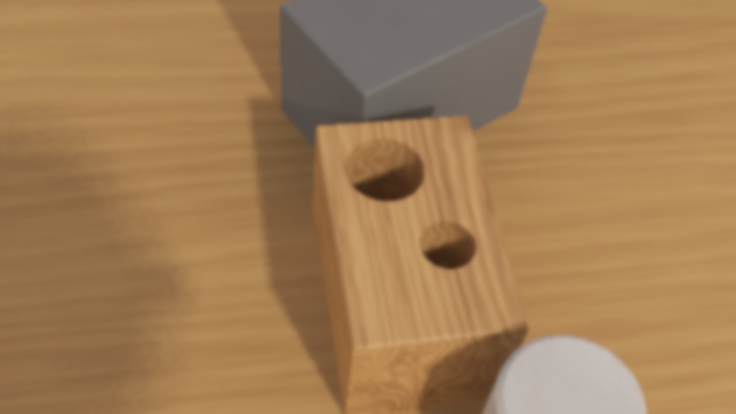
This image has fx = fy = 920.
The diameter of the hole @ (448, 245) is 0.015 meters.
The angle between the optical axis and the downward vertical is 36 deg.
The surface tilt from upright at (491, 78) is 0 deg.
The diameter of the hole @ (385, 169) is 0.022 meters.
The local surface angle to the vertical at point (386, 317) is 90 deg.
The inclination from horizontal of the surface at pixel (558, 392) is 0 deg.
